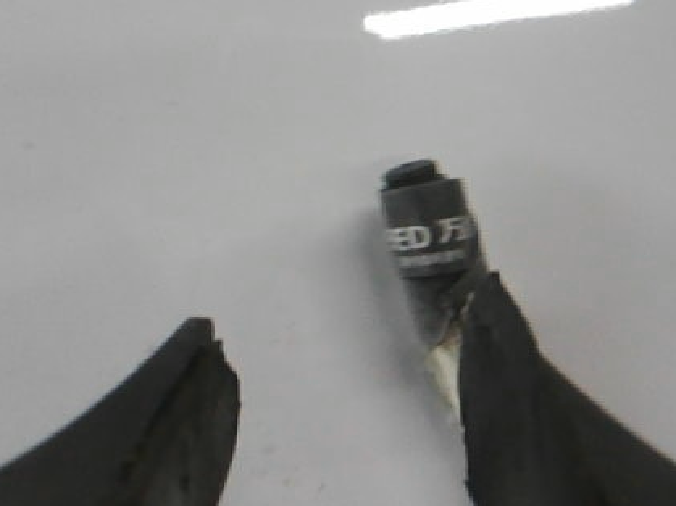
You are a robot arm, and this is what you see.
<question>What is the true 3D distance from the surface at (342,426) to the surface at (644,211)?
(a) 0.03 m
(b) 0.10 m
(c) 0.05 m</question>
<answer>b</answer>
<question>What's the z-distance of the surface at (183,62) from the camera?
(a) 0.58 m
(b) 0.40 m
(c) 0.28 m
(d) 0.19 m</question>
<answer>d</answer>
<question>Along the viewing direction, how far away is the surface at (510,29)?
(a) 0.79 m
(b) 1.62 m
(c) 0.39 m
(d) 0.19 m</question>
<answer>d</answer>
<question>the depth at the surface at (644,211)?
(a) 0.20 m
(b) 0.10 m</question>
<answer>a</answer>
<question>Which one is more distant from the lens: the surface at (342,426) or the surface at (54,26)?
(a) the surface at (54,26)
(b) the surface at (342,426)</question>
<answer>b</answer>
<question>What depth would a depth sensor at the camera report for the surface at (671,79)?
(a) 0.19 m
(b) 0.28 m
(c) 0.40 m
(d) 0.13 m</question>
<answer>a</answer>
<question>The surface at (397,144) is how far from the camera?
(a) 0.13 m
(b) 0.20 m</question>
<answer>b</answer>
